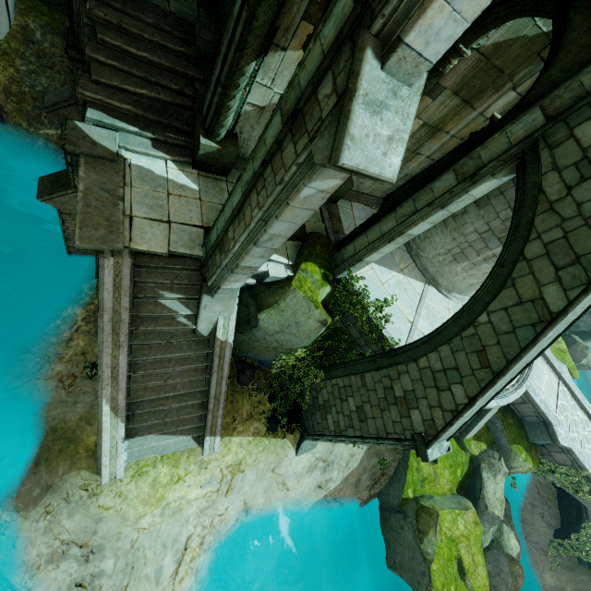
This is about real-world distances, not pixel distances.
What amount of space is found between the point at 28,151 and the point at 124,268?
887 cm

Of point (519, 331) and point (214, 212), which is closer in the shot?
point (519, 331)

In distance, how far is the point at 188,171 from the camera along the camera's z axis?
787cm

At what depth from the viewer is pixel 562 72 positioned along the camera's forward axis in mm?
4707

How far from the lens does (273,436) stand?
395 inches

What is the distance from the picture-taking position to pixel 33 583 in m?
7.43

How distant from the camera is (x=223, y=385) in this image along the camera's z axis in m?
8.56

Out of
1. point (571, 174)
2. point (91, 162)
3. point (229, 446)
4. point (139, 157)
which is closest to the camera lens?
point (571, 174)

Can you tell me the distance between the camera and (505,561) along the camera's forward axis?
12938mm

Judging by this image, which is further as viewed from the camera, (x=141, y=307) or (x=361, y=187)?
(x=361, y=187)

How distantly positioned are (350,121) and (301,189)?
1232 millimetres

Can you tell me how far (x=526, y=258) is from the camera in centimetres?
500

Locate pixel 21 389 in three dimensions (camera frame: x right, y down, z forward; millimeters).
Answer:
(-8028, 2748, 8664)

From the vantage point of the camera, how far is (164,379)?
779cm

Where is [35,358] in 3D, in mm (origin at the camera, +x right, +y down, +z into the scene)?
(-7897, 1922, 8977)

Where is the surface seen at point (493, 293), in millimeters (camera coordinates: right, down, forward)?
(3671, -43, 5477)

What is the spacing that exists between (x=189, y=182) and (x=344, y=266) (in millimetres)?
4893

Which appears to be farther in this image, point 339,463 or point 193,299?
point 339,463

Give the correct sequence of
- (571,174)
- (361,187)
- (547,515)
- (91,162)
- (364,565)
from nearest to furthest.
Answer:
(571,174) < (91,162) < (361,187) < (364,565) < (547,515)

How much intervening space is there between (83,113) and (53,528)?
33.5 feet

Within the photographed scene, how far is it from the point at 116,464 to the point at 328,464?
754 centimetres

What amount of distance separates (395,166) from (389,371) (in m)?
5.38

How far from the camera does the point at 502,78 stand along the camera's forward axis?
773 cm
